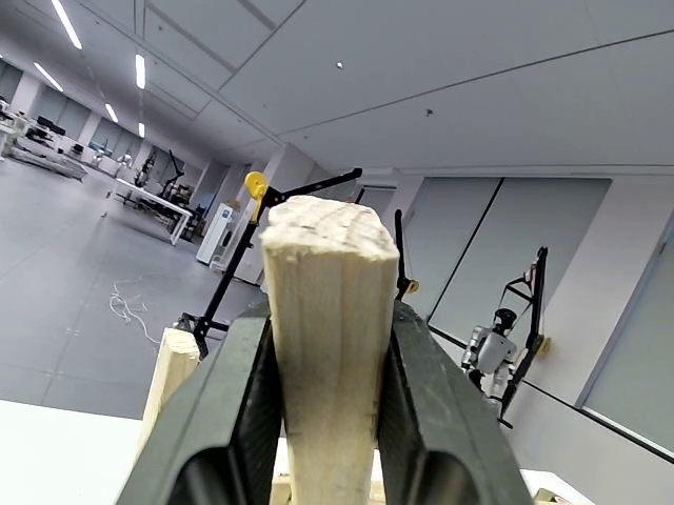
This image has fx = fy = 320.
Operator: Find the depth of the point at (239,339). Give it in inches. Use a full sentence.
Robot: From where the picture was taken, the point at (239,339) is about 2.7 in away.
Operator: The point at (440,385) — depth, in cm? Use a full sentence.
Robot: From where the picture was taken, the point at (440,385) is about 6.0 cm away.
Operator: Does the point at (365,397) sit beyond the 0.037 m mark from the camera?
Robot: yes
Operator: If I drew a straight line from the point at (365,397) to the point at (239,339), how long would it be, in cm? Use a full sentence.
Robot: A straight line from the point at (365,397) to the point at (239,339) would be 3.1 cm long.
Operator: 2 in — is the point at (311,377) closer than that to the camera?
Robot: no
